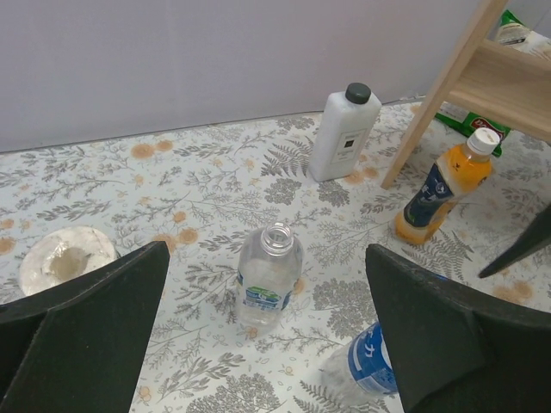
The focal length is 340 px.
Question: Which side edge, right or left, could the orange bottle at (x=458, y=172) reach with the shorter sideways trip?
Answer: right

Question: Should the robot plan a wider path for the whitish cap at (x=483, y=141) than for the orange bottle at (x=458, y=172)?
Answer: no

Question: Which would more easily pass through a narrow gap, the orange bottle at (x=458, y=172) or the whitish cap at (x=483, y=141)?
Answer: the whitish cap

